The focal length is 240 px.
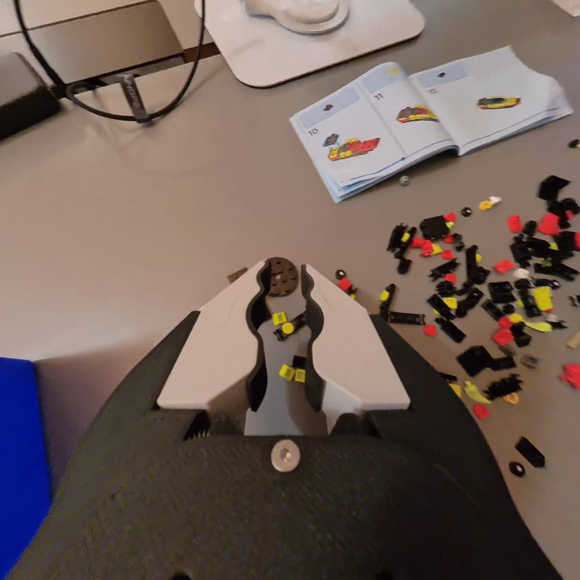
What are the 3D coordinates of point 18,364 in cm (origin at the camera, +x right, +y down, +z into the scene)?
(-17.3, 4.7, 15.5)

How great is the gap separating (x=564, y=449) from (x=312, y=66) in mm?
382

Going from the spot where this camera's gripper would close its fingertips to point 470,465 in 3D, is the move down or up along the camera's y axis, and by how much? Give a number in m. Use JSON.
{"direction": "down", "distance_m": 0.052}

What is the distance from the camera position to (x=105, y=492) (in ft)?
0.157

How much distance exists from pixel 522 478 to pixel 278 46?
424mm

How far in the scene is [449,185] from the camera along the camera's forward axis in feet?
0.715

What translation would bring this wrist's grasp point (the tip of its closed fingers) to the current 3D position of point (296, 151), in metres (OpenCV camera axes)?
(0.006, -0.114, 0.073)

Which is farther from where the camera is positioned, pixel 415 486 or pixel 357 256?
pixel 357 256

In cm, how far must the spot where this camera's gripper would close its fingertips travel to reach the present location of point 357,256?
7.2

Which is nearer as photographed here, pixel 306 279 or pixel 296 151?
pixel 306 279

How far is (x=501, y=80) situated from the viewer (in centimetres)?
25.1

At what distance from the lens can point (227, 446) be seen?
52 mm

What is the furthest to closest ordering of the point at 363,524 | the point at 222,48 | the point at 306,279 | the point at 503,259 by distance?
the point at 222,48 > the point at 503,259 > the point at 306,279 > the point at 363,524

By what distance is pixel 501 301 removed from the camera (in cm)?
18.6

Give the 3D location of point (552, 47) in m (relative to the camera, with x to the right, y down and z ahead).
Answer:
(0.291, -0.268, 0.269)

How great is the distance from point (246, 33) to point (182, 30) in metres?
0.073

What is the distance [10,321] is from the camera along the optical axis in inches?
6.95

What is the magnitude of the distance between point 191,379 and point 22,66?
1.126ft

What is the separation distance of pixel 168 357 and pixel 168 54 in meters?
0.338

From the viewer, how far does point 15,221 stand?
19.9 centimetres

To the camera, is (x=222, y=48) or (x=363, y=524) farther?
(x=222, y=48)

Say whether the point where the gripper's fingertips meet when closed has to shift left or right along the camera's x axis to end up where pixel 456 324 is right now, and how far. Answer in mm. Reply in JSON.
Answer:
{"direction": "right", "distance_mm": 125}

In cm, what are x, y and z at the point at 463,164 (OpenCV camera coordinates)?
(16.0, -11.6, 22.5)

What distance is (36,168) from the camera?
0.701 feet

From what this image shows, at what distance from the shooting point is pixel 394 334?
3.37 inches

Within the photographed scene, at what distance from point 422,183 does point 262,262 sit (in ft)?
0.586

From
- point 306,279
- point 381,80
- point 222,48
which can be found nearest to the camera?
point 306,279
